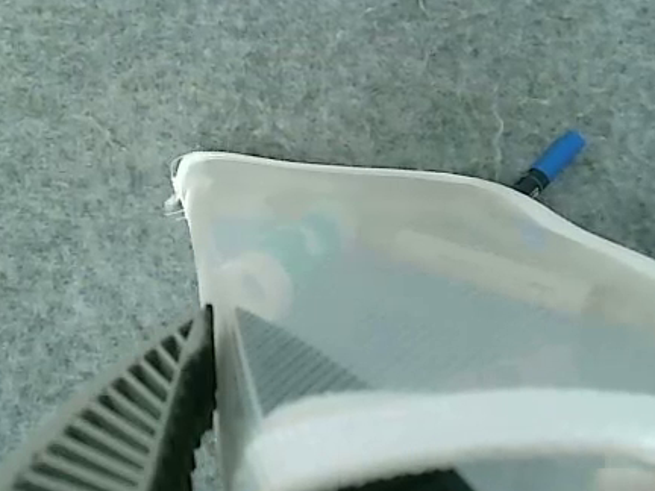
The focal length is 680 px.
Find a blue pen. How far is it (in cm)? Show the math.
Pixel: (564, 150)
Opposite edges: (522, 192), (580, 134)
Apparent size = sqrt((580 - 522)^2 + (192 - 134)^2) = 82 px
Actual size: about 3.3 cm
Depth = focal length * actual size / apparent size = 680 * 3.3 / 82 = 27.4 cm
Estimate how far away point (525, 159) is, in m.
0.278
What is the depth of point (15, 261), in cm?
26.7
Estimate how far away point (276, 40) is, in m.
0.284
